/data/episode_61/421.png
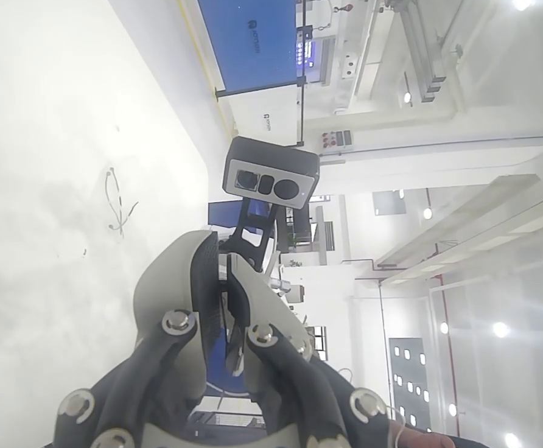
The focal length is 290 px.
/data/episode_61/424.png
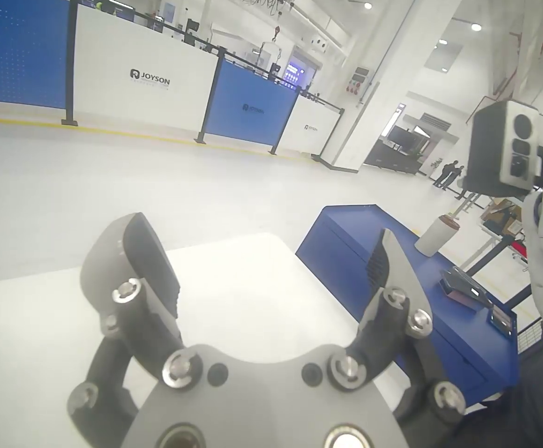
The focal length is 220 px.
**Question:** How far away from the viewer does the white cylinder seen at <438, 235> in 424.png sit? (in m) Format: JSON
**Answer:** {"estimate_m": 0.79}

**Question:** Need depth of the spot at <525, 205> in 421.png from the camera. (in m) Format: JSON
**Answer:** {"estimate_m": 5.09}

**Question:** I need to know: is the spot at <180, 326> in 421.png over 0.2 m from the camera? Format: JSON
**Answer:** {"estimate": false}

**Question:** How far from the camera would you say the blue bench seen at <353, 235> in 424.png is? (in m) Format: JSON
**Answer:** {"estimate_m": 0.71}

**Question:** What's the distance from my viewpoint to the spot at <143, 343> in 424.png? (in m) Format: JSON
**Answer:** {"estimate_m": 0.07}

